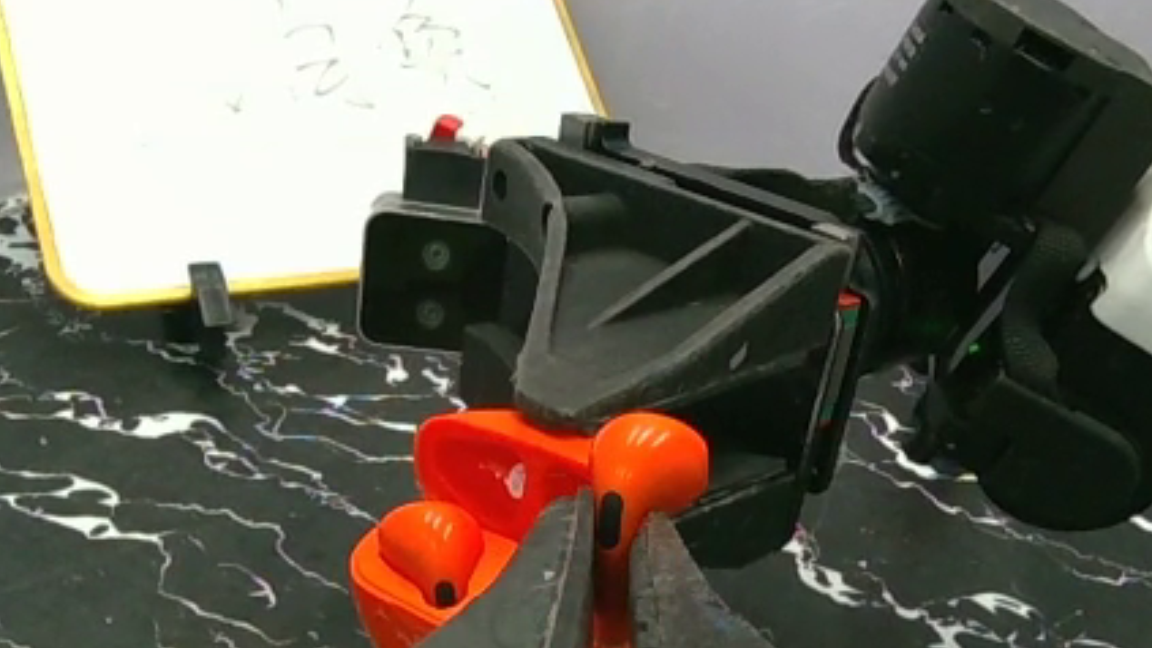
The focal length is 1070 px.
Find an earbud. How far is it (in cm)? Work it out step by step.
Location: (428, 540)
Opposite edges: (406, 578), (464, 512)
Size in pixels = √((464 - 406)² + (578 - 512)²) = 88 px
Actual size ≈ 1.4 cm
Depth = focal length · actual size / size in pixels = 1070 · 1.4 / 88 = 17.0 cm
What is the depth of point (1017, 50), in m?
0.26
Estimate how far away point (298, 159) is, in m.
0.51
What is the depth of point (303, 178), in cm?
50.5
